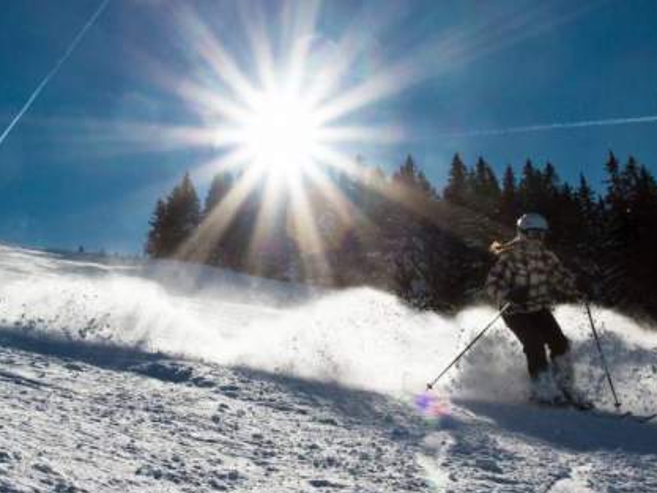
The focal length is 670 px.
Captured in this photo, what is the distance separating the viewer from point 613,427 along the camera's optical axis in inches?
270

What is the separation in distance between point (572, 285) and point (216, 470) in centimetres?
711

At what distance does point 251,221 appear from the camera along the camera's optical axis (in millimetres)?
72817

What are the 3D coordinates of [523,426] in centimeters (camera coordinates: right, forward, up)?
(194, 653, -178)

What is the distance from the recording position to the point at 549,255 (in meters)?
9.84

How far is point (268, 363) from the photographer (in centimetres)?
806

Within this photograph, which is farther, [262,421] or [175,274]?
[175,274]

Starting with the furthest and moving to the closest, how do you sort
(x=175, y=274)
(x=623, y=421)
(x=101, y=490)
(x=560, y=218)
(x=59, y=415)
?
(x=560, y=218), (x=175, y=274), (x=623, y=421), (x=59, y=415), (x=101, y=490)

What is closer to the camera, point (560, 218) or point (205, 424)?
point (205, 424)

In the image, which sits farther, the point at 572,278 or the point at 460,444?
the point at 572,278

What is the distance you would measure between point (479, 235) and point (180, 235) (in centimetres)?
3583

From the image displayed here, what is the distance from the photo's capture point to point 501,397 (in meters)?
8.81

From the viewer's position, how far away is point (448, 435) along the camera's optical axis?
5.71 metres

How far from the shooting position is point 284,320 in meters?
12.9

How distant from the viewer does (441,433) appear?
5.74 m

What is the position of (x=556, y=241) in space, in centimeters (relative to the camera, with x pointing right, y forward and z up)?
(1751, 4959, 33)

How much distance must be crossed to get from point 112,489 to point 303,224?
2544 inches

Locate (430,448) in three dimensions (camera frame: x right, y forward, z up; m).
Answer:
(0.81, 5.26, -1.58)

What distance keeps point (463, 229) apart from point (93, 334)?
4767 cm

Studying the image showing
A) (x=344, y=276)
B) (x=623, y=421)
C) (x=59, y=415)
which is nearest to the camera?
(x=59, y=415)

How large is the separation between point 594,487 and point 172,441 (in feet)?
9.70

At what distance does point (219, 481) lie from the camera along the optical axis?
13.2 ft

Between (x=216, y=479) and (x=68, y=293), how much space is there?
21.1ft
